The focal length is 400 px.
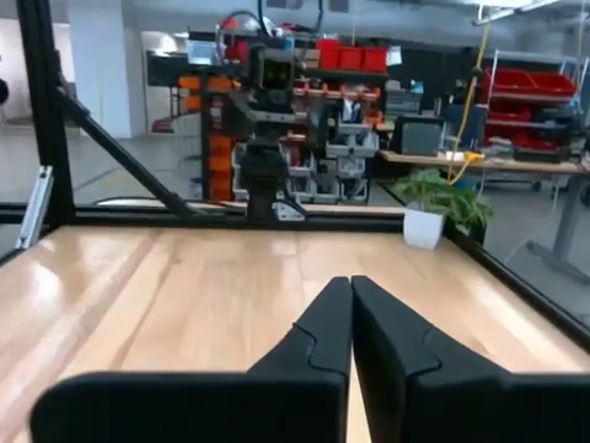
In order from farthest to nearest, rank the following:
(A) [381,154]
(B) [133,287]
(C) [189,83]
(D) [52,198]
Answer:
(C) [189,83] → (A) [381,154] → (D) [52,198] → (B) [133,287]

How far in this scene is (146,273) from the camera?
564 millimetres

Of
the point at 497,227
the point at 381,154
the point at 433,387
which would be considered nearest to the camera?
the point at 433,387

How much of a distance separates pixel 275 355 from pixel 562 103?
5390 millimetres

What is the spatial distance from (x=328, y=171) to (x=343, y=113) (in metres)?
0.375

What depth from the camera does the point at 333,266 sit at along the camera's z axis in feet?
2.011

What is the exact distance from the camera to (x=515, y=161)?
7.824 ft

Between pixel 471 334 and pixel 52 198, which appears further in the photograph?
pixel 52 198

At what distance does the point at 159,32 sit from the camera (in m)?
4.539

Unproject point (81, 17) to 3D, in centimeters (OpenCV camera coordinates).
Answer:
(-239.7, -229.1, 448.2)

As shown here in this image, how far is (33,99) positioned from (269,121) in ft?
1.334

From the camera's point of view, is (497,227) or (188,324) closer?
(188,324)

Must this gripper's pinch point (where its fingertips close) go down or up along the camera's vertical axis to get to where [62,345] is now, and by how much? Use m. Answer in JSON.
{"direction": "down", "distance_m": 0.106}

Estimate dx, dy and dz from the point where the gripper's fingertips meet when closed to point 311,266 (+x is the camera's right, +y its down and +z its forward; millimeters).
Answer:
(12, 50, 501)

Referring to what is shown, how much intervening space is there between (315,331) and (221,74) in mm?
2774

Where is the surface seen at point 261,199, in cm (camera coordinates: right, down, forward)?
(-6.3, -4.1, 75.3)

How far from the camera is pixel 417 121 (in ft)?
7.677

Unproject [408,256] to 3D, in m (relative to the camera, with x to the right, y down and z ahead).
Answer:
(0.193, 0.059, 0.662)

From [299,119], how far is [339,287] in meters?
0.488

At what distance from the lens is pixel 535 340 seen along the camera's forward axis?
44.3 cm

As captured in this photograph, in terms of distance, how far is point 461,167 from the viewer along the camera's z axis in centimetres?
228.3

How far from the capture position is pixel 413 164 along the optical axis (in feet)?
7.842

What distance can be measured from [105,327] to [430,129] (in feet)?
7.513

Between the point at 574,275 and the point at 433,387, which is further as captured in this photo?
the point at 574,275

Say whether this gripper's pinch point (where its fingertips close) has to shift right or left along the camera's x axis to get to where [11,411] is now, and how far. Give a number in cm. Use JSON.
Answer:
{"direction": "left", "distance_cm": 24.3}

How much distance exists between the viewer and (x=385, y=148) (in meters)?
2.498

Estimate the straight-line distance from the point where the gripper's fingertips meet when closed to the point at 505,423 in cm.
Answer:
7.5
